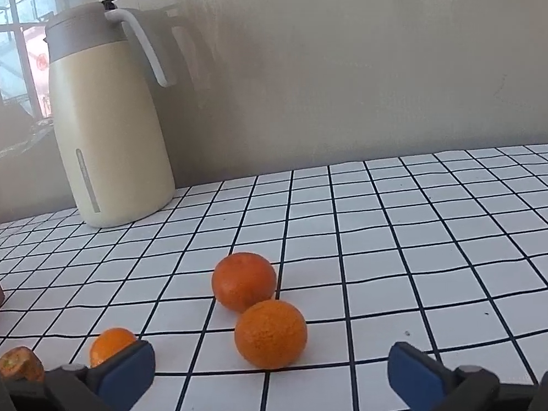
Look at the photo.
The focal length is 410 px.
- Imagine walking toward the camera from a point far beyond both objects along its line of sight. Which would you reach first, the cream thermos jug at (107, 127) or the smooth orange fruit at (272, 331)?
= the cream thermos jug
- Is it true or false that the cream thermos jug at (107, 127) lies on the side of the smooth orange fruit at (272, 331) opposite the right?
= true
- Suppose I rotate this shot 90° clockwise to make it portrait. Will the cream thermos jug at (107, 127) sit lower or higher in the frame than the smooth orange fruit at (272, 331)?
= higher
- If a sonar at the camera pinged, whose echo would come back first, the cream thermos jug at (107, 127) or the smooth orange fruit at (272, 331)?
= the smooth orange fruit
